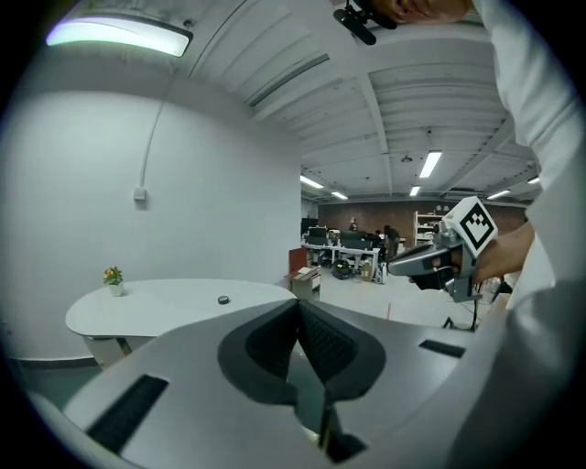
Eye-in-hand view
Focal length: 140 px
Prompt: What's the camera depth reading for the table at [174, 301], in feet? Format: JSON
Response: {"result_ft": 1.6}

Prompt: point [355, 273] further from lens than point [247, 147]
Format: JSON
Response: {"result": true}

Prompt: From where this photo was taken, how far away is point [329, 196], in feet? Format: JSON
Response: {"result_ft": 14.9}

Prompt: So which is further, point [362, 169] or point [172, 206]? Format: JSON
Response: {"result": "point [362, 169]"}

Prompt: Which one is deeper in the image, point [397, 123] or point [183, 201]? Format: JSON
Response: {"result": "point [397, 123]"}

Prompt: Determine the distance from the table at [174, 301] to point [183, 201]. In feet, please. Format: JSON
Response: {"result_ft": 2.6}

